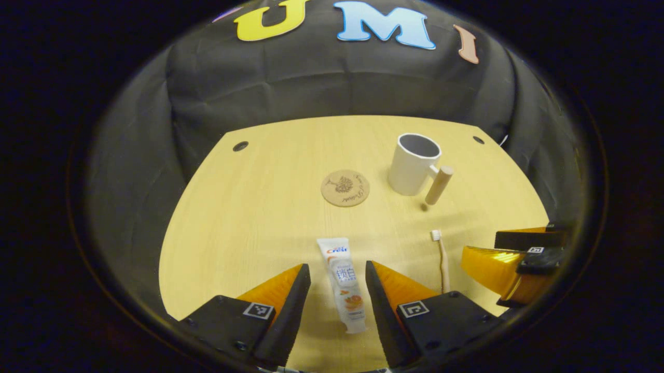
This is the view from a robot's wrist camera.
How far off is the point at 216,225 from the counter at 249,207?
Roughly 0.089 metres.
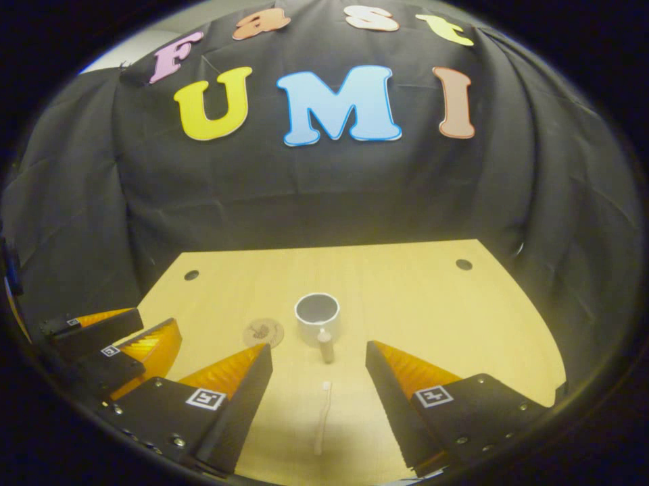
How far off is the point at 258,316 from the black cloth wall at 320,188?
Roughly 0.465 metres.
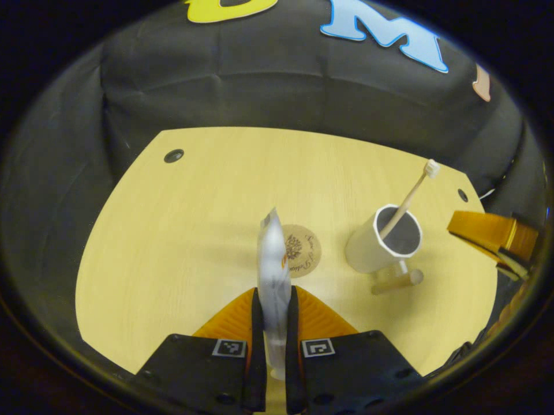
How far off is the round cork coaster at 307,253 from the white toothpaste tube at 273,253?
Roughly 0.163 metres.
